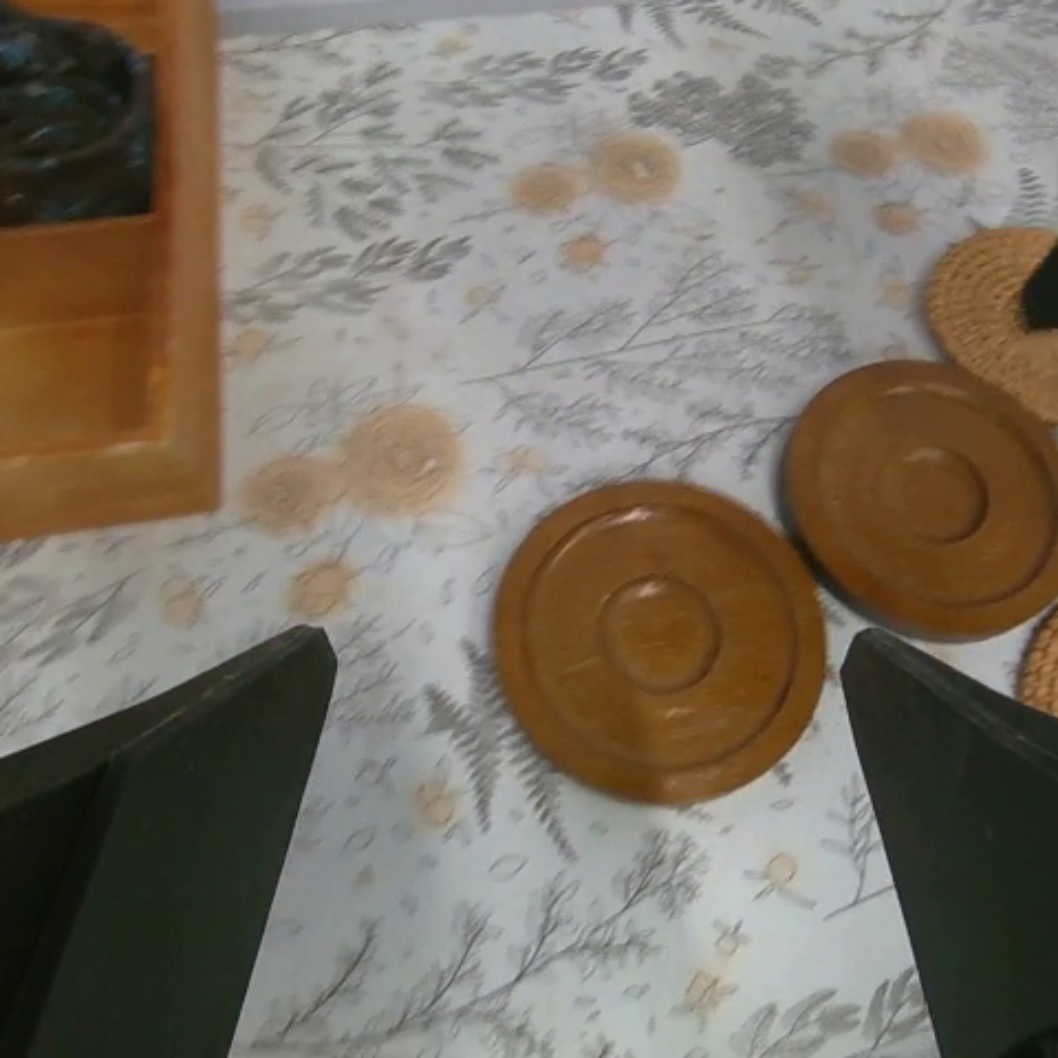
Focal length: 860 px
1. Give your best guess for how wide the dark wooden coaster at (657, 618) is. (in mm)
About 107 mm across.
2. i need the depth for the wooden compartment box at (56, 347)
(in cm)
Somewhere near 31 cm.
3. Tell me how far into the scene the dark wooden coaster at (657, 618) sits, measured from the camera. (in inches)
About 11 in.
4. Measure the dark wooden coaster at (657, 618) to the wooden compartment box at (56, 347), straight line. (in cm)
Roughly 24 cm.
